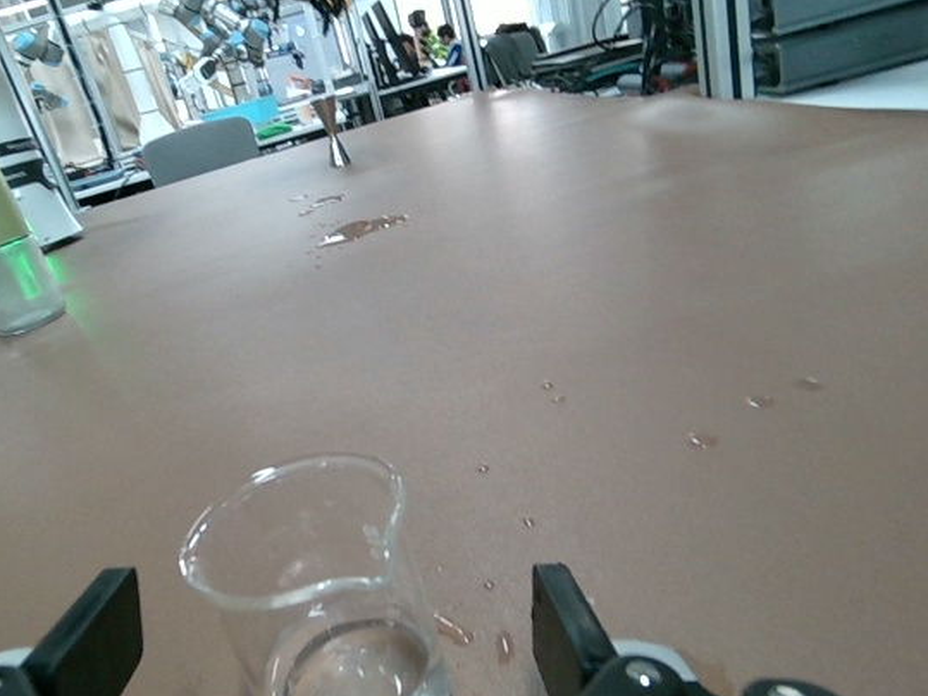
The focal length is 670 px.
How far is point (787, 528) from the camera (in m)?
0.18
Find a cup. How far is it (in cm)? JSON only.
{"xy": [300, 560], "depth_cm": 22.2}
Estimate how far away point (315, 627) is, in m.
0.19
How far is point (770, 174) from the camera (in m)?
0.47
